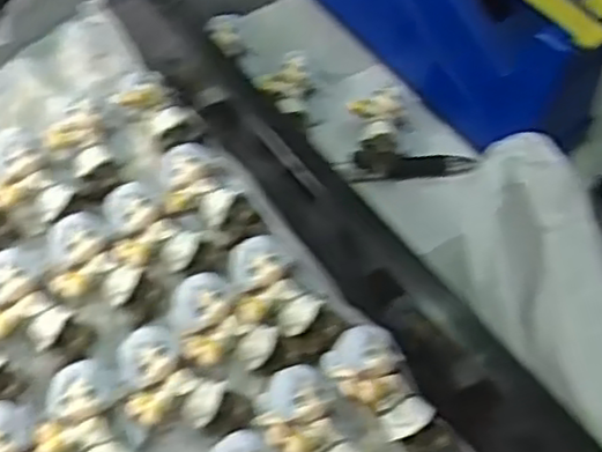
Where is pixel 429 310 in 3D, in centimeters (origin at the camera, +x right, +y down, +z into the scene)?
(5.3, 3.5, 35.2)

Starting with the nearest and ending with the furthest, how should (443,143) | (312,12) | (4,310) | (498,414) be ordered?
(498,414), (4,310), (443,143), (312,12)

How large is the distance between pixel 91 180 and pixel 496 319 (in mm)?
216

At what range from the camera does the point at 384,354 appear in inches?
14.60

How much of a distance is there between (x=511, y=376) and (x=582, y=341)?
4.1 centimetres

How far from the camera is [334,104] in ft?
1.64

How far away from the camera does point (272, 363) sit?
37.9 cm

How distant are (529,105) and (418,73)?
0.09 m

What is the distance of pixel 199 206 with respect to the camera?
41.3 centimetres

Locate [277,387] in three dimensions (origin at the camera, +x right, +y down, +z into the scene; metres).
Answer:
(-0.010, 0.070, 0.360)

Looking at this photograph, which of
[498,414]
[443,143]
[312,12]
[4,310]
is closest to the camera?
[498,414]

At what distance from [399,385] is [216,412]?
0.262 ft

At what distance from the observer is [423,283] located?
353mm

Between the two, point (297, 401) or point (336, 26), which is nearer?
point (297, 401)

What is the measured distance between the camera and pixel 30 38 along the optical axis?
476mm

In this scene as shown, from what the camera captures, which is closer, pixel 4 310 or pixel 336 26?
pixel 4 310

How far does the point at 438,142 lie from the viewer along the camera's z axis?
1.648ft

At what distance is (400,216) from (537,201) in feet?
0.33

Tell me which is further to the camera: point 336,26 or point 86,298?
point 336,26

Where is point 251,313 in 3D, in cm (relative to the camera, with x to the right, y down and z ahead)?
(-2.3, 4.1, 38.3)

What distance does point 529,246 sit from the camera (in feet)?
1.23

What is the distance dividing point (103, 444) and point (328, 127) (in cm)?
23.2

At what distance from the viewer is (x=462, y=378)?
0.35 meters
